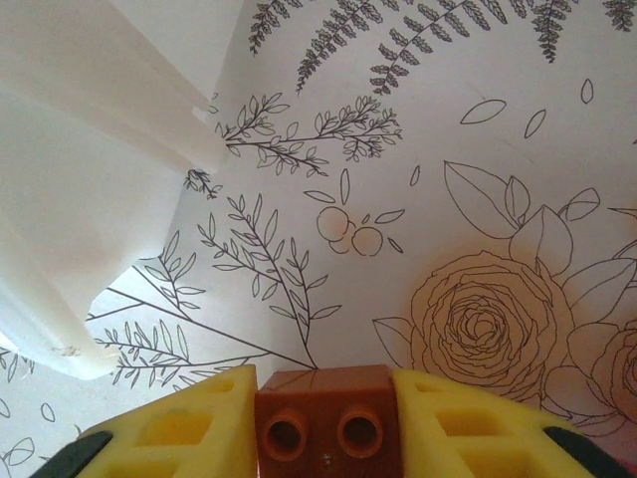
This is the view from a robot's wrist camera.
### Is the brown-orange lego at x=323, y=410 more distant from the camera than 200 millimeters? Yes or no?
no

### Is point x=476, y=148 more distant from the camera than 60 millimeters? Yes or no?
yes

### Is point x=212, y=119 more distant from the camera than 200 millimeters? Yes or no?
no

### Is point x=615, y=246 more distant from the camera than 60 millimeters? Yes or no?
yes

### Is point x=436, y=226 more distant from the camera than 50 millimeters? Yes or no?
yes

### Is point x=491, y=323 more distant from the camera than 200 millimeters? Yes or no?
no

